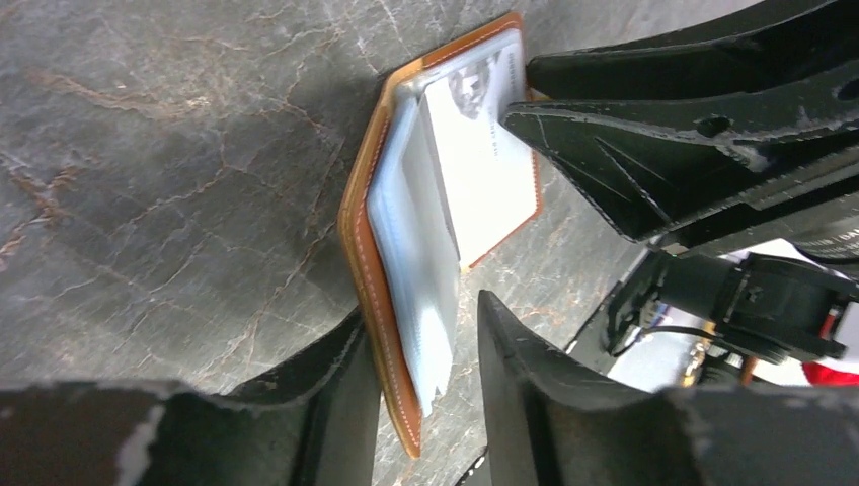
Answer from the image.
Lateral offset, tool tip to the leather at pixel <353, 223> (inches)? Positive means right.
-0.7
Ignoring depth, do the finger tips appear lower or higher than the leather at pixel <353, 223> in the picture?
lower
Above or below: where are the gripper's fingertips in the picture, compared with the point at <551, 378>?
above
